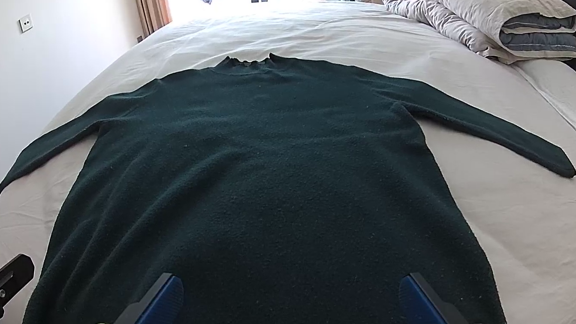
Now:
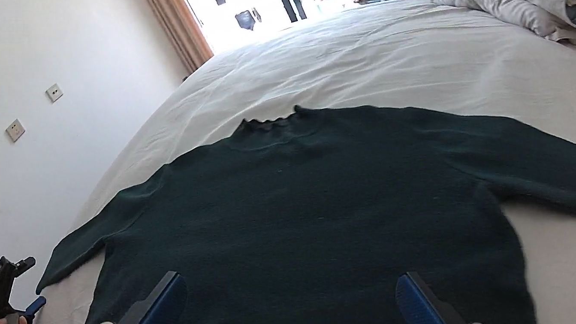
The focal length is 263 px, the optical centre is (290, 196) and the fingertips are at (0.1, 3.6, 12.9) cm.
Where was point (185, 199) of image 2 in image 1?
[180, 97]
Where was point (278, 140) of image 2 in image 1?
[257, 70]
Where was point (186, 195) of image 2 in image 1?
[181, 95]
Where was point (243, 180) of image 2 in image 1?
[230, 88]
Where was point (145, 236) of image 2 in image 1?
[143, 118]
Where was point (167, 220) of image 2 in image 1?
[165, 108]
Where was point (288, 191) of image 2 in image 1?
[267, 95]
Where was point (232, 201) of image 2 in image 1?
[223, 98]
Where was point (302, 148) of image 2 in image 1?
[276, 76]
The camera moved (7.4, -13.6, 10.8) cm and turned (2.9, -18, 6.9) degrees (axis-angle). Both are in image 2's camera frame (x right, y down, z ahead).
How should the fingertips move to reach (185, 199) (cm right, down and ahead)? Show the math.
Same point in image 1: (180, 97)
Lens distortion: too large to triangulate
Estimated depth: about 33.7 cm
Right of the camera: about -14.1 cm
Down from the camera: about 0.4 cm
From the fingertips = (right, down, depth) - fingertips = (-14.1, 0.4, 33.7) - (0.1, 3.6, 12.9) = (-14.2, -3.2, 20.8) cm
Is that point where the fingertips would close? no
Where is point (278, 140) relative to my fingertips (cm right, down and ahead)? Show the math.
Same point in image 1: (257, 70)
Lens distortion: too large to triangulate
Estimated depth: about 35.9 cm
Right of the camera: about -1.6 cm
Down from the camera: about -7.8 cm
From the fingertips = (right, down, depth) - fingertips = (-1.6, -7.8, 35.9) - (0.1, 3.6, 12.9) = (-1.7, -11.4, 23.0) cm
Is that point where the fingertips would close? no
